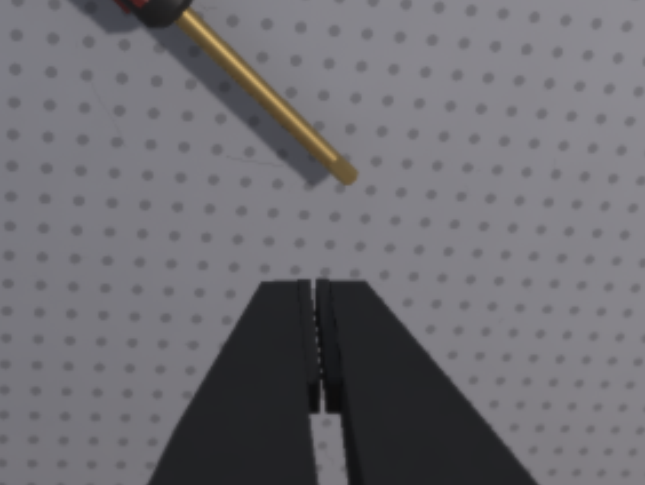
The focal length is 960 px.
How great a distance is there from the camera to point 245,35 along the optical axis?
282 mm

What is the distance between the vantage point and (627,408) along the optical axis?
0.38 m

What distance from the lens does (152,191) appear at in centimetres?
30.0

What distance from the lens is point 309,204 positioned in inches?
12.32

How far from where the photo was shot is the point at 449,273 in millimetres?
335
